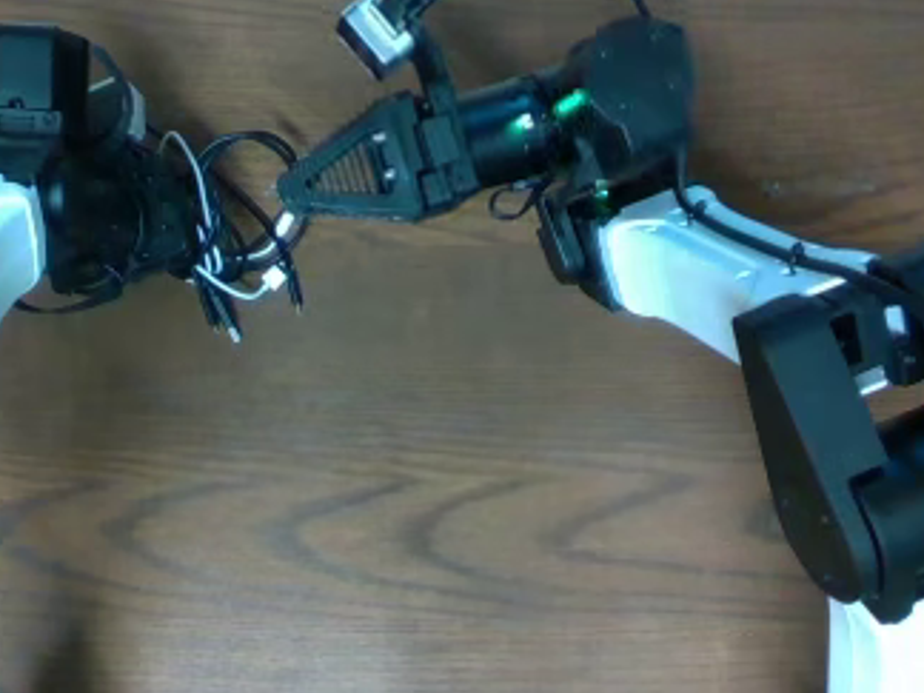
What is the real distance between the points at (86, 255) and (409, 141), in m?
0.209
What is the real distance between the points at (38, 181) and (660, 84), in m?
0.314
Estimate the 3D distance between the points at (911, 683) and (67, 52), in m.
0.537
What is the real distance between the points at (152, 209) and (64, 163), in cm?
15.1
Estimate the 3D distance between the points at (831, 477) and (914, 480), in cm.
3.5
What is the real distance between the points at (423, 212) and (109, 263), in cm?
21.1
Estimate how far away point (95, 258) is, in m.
0.787
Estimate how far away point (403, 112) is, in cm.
71.1
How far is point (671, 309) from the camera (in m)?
0.669
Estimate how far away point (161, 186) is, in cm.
81.4
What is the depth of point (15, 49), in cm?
71.3
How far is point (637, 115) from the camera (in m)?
0.653
